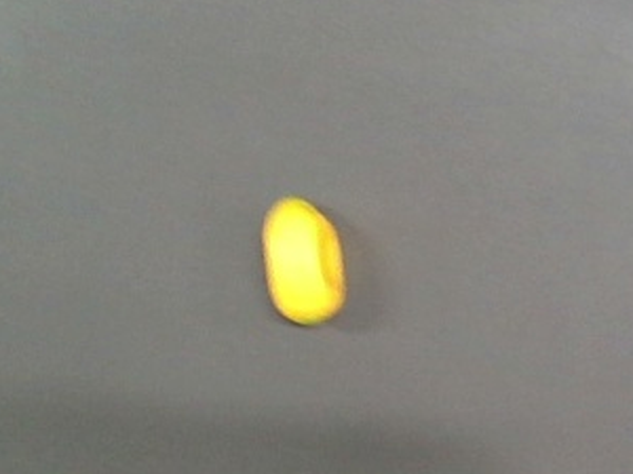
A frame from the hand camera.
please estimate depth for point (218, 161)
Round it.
Approximately 60 centimeters.
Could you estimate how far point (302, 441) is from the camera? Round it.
Estimated at 61 centimeters.
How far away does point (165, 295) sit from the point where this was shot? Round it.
Point (165, 295) sits about 62 centimeters away.
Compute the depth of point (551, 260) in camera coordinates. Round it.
I'd say 57 centimeters.
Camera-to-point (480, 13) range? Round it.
57 centimeters or so.
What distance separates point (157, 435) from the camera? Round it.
Roughly 63 centimeters from the viewpoint.
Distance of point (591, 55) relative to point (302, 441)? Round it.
Estimated: 35 centimeters.
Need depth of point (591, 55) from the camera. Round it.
Somewhere near 55 centimeters.
